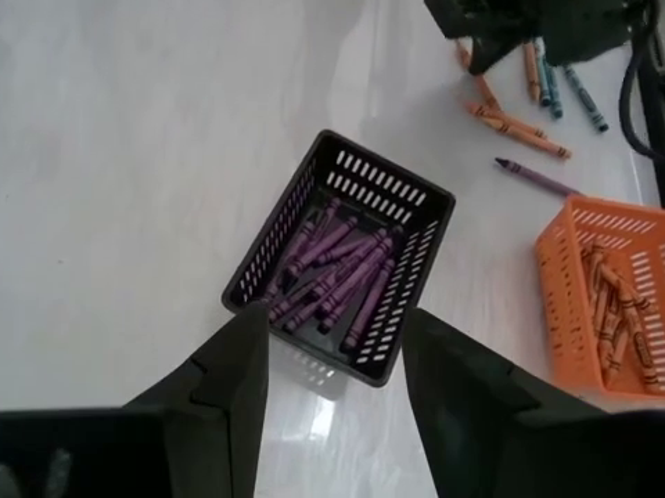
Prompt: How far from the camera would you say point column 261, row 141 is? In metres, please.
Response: 0.387

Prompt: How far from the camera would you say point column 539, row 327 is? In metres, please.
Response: 0.386

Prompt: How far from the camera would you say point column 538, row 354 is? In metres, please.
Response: 0.375

